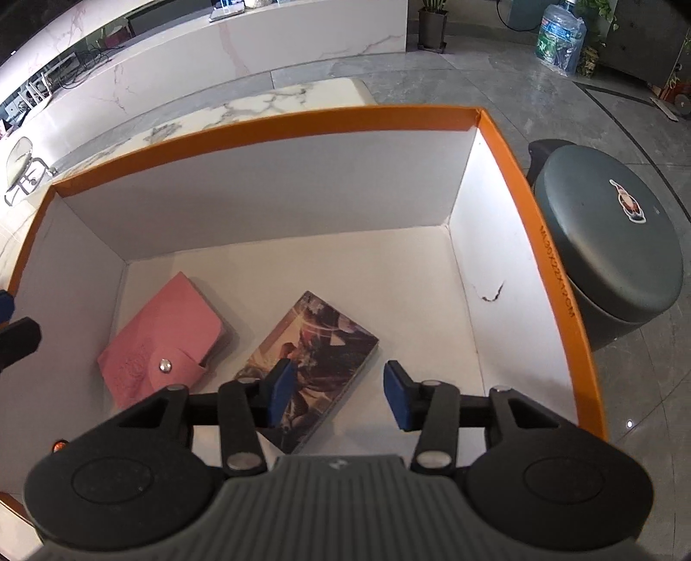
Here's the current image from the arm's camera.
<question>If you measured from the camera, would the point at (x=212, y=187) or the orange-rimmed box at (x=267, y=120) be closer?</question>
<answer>The orange-rimmed box at (x=267, y=120).</answer>
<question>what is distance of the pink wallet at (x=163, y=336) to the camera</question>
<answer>20.4 centimetres.</answer>
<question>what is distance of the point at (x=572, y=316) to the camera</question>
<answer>10.0 centimetres.</answer>
